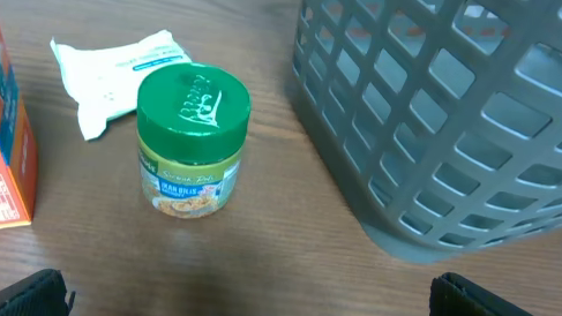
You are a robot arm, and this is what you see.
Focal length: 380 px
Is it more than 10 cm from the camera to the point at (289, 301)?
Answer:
Yep
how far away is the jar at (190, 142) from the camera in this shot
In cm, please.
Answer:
19.6 cm
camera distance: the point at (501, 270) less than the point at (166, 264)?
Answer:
Nope
